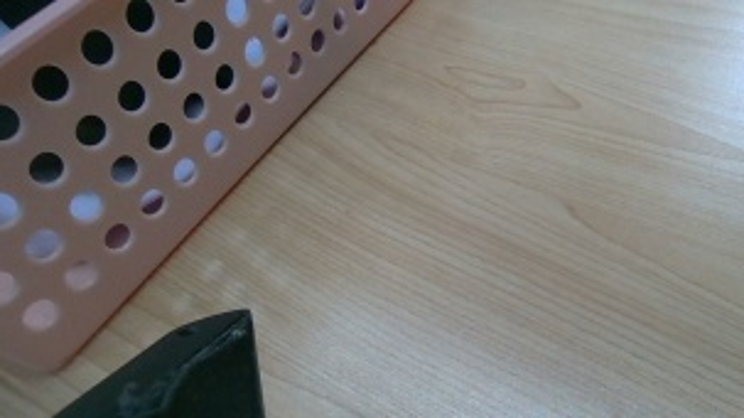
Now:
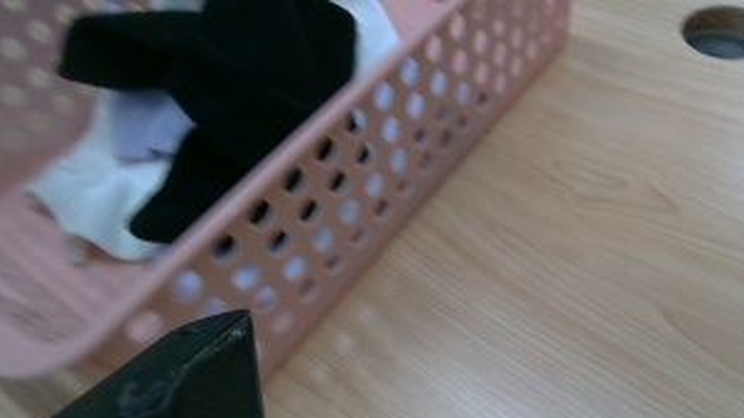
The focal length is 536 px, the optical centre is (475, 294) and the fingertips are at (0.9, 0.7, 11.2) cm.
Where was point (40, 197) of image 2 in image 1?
out of view
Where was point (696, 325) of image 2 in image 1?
[602, 217]
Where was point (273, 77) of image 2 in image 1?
out of view
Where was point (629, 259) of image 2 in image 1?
[528, 157]
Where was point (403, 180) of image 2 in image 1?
[275, 97]
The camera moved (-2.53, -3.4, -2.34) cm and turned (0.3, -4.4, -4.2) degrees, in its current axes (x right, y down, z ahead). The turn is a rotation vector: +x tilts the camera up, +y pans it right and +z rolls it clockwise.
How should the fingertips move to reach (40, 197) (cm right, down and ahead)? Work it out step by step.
Match in image 1: out of view, so can't triangulate
Depth: about 25.3 cm
Right of the camera: about -20.8 cm
Down from the camera: about -4.6 cm
Offset = (right, down, depth) - fingertips = (-20.8, -4.6, 25.3) - (0.9, 0.7, 11.2) = (-21.7, -5.3, 14.1) cm
Would the fingertips close on that exact spot? no
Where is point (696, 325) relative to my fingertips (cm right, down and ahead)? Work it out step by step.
Match in image 1: (602, 217)
Lens distortion: small
Corrected for the turn = (602, 217) rotated by (-0.3, 4.4, 4.2) degrees = (652, 229)
Disparity in y = 229 - 325 = -96 px
Pixels from centre = 229 - 294 = -65 px
Depth = (focal length * move down - pixels from centre * move ahead) / disparity = (536 * (-3.4) - (-65) * (-2.34)) / (-96) = (-1822.4 - 152.1) / (-96) = -1974.5 / (-96) = 20.6 cm
Right of the camera = (x - centre x) * depth / focal length = (696 - 475) * 20.6 / 536 = 8.5 cm
Down from the camera = (y - centre y) * depth / focal length = (325 - 294) * 20.6 / 536 = 1.2 cm
Offset = (right, down, depth) - fingertips = (8.5, 1.2, 20.6) - (0.9, 0.7, 11.2) = (7.6, 0.5, 9.4) cm
Would the fingertips close on that exact spot? no
